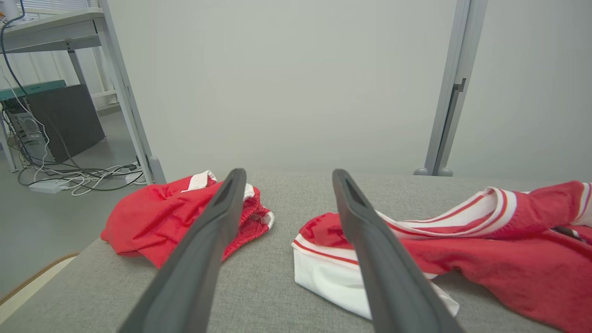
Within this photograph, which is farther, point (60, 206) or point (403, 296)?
point (60, 206)

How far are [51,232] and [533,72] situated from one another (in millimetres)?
1769

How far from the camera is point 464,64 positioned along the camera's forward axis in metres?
0.563

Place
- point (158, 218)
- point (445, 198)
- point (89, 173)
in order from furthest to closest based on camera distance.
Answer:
point (89, 173)
point (445, 198)
point (158, 218)

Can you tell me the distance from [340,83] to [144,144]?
78.4cm

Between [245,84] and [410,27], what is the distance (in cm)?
46.8

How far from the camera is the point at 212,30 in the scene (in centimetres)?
63.9

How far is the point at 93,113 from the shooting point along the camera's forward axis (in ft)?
5.470

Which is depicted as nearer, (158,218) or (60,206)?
(158,218)

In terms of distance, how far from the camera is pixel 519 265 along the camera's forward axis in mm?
178

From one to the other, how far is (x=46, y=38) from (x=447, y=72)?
155.1 cm

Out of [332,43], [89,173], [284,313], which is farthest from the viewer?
[89,173]

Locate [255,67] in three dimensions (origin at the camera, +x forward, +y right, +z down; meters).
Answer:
(0.661, -0.118, -0.274)

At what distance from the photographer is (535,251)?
185 millimetres

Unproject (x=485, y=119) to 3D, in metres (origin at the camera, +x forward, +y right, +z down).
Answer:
(0.607, 0.522, -0.115)

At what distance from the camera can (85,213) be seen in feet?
3.357

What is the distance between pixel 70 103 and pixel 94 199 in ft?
2.900

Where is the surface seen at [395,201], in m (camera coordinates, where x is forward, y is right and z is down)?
(0.340, 0.150, 0.062)

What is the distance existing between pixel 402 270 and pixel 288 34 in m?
0.662

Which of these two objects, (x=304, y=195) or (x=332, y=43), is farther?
(x=332, y=43)

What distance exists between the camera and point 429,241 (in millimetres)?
211

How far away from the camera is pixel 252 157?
0.797 m

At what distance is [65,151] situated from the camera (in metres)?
1.475
